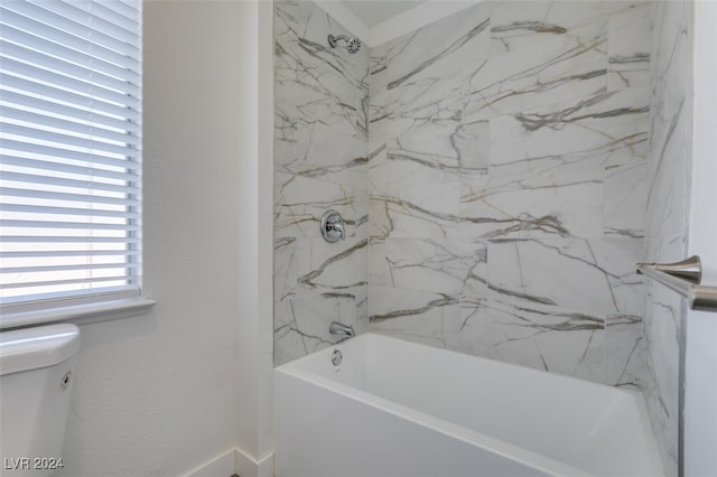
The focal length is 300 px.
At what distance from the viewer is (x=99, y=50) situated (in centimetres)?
106

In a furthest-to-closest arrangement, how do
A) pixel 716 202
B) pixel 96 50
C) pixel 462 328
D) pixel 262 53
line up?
pixel 462 328 → pixel 262 53 → pixel 96 50 → pixel 716 202

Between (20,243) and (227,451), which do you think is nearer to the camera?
(20,243)

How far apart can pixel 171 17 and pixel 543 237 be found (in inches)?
74.8

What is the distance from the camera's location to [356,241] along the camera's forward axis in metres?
1.99

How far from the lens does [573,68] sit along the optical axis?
1423 mm

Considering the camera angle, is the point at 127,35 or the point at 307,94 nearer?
the point at 127,35

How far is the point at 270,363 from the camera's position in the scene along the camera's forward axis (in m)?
1.44

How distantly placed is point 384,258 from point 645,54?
157cm

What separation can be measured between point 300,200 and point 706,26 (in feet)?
4.73

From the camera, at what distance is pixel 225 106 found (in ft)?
4.62

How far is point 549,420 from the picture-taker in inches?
55.1

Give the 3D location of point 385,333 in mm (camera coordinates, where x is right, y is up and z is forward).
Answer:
(182, -628, 2018)

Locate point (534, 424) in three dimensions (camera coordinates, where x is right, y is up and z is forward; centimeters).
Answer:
(83, -88, 143)

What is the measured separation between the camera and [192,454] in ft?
4.28

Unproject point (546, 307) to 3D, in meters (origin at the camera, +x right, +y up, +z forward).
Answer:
(0.92, -0.34, 1.49)

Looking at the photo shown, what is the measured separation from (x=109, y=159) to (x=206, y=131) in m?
0.39

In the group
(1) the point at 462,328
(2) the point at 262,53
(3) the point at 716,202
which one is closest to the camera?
(3) the point at 716,202

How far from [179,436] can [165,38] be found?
162 cm

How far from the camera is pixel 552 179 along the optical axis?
1.47 m

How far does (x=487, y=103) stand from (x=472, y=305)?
1.10 metres

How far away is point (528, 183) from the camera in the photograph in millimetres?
1524

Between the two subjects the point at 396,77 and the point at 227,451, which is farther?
the point at 396,77
